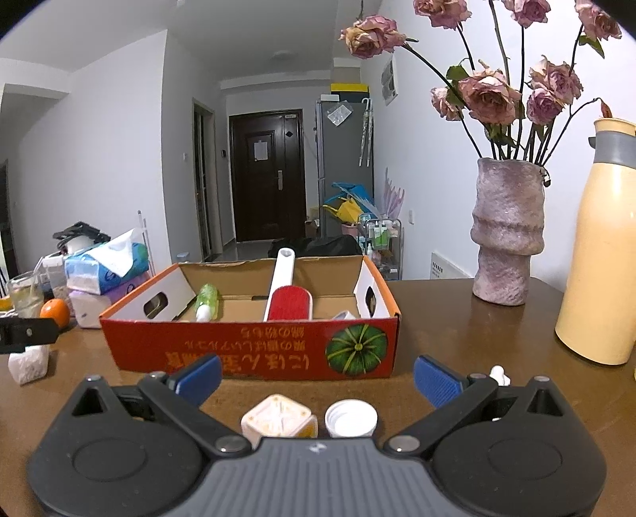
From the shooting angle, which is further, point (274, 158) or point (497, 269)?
point (274, 158)

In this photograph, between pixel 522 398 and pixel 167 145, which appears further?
pixel 167 145

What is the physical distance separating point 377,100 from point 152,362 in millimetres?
2730

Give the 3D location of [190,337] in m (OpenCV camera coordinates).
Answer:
(-0.125, 0.049, 0.267)

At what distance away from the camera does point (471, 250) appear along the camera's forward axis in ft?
3.397

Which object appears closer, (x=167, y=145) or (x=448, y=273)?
(x=448, y=273)

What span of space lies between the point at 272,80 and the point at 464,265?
4.151m

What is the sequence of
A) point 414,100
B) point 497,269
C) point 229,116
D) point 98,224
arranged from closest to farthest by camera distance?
point 497,269 < point 414,100 < point 98,224 < point 229,116

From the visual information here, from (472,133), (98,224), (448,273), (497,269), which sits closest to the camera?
(497,269)

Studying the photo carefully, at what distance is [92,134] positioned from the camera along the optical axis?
2.013m

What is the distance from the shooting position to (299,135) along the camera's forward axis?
416.3 centimetres

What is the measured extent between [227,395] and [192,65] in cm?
377.8

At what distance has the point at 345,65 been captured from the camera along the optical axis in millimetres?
2867

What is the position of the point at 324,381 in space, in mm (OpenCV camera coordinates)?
(5, 94, 285)

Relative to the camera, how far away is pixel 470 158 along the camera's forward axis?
3.122 ft

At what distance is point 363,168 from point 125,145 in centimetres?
237.0

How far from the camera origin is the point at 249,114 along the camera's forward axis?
398.4cm

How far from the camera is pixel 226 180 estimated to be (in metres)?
4.201

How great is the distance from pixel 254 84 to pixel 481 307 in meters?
4.643

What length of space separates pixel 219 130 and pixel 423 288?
4.263 meters

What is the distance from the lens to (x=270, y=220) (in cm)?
459.6

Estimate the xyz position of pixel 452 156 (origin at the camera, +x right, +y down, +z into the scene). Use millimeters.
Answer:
(580, -569, 1100)

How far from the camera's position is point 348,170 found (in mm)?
2773
